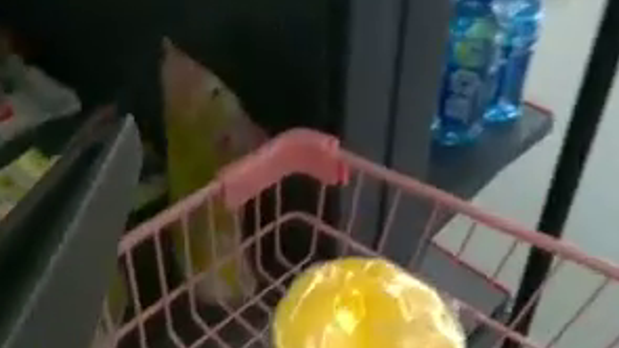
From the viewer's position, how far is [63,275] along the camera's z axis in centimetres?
9.0

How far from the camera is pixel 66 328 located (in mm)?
91

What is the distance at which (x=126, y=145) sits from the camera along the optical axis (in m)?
0.12

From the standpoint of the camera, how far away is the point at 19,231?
9.2 cm

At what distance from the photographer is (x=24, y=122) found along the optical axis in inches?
30.29

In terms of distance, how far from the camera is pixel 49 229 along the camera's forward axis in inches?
3.72

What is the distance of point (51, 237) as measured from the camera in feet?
0.30

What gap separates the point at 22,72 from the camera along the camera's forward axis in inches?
31.37

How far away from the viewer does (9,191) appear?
65.1 centimetres
